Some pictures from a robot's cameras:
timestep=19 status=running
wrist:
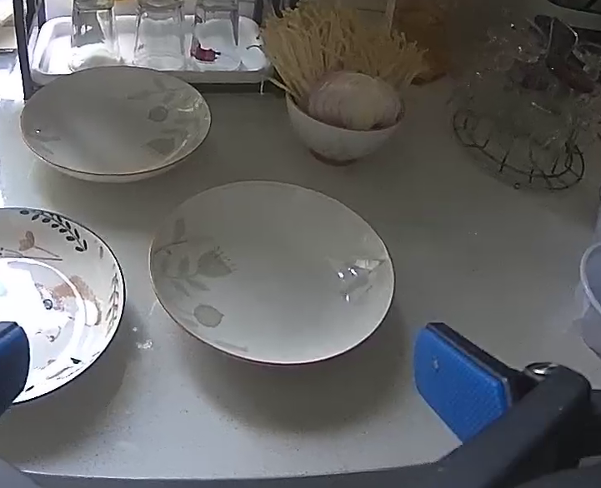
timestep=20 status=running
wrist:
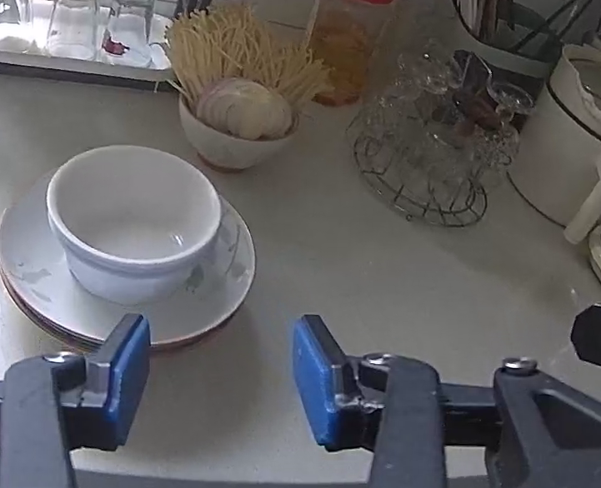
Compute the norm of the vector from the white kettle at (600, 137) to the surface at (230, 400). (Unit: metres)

0.513

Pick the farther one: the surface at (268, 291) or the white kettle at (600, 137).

white kettle at (600, 137)

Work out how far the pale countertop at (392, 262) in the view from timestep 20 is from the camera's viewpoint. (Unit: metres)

0.598

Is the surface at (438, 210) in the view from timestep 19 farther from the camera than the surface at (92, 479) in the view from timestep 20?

yes

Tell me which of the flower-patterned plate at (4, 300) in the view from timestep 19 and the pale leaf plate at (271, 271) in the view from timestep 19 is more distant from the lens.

pale leaf plate

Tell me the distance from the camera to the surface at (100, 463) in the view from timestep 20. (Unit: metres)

0.365

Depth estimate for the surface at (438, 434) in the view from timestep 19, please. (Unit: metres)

0.425

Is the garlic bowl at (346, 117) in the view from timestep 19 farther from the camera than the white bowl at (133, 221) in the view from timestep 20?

yes

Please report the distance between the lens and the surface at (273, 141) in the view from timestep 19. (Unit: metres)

0.633

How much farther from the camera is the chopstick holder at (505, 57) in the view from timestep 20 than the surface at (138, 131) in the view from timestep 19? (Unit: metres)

0.133

